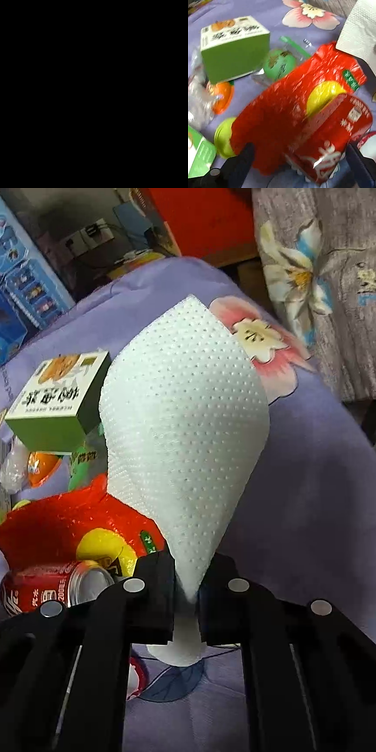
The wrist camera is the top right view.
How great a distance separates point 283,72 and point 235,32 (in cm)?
9.0

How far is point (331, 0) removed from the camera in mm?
430

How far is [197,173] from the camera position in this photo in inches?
4.78

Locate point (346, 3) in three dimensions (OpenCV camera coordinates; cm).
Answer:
(22.8, -35.8, 40.9)

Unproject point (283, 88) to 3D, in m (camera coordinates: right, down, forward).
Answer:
(0.001, -0.006, 0.153)

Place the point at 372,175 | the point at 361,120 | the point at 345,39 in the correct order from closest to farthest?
the point at 372,175, the point at 361,120, the point at 345,39

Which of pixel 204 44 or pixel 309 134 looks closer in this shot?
pixel 309 134

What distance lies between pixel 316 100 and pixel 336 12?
1.457ft

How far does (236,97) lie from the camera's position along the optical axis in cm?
20.4

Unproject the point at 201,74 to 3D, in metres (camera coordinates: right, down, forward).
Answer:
(-0.133, -0.034, 0.200)

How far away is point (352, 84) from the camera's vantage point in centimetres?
15.7

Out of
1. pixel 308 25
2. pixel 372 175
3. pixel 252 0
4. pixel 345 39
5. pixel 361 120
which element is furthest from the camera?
pixel 252 0

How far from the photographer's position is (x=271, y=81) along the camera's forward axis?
0.188 meters

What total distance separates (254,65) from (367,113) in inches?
6.57

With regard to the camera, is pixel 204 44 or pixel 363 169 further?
pixel 204 44

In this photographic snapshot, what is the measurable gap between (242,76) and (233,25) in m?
0.086

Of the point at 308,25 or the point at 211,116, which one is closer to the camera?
the point at 211,116

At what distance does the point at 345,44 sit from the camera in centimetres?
15.0

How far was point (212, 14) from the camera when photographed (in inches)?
12.89

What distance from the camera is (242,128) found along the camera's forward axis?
0.452 ft

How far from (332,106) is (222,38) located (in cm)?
15.7

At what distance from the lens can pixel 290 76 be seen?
0.517ft

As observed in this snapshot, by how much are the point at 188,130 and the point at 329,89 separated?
184 millimetres
